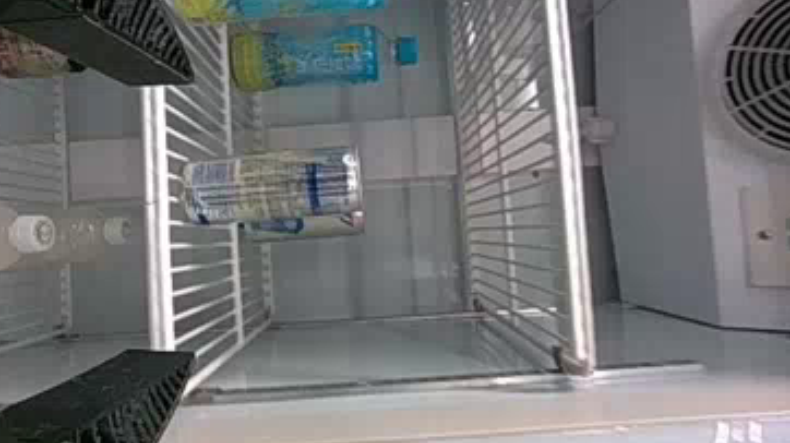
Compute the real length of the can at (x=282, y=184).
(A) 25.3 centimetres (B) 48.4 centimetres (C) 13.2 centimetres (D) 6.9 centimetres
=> (C) 13.2 centimetres
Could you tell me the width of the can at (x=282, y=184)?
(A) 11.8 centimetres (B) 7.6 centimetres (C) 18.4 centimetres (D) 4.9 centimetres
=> (D) 4.9 centimetres
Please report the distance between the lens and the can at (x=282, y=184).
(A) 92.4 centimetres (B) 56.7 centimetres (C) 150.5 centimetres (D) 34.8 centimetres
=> (D) 34.8 centimetres
